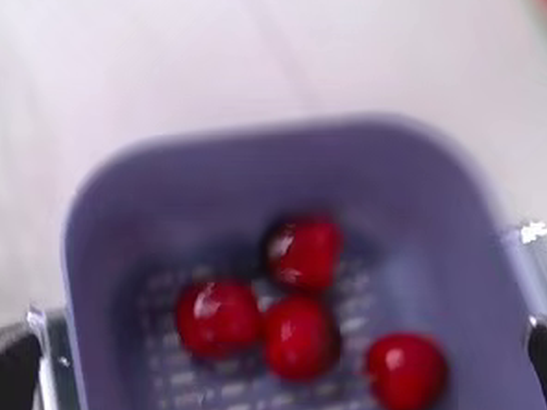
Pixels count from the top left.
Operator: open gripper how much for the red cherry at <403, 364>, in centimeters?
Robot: ~2.8 cm
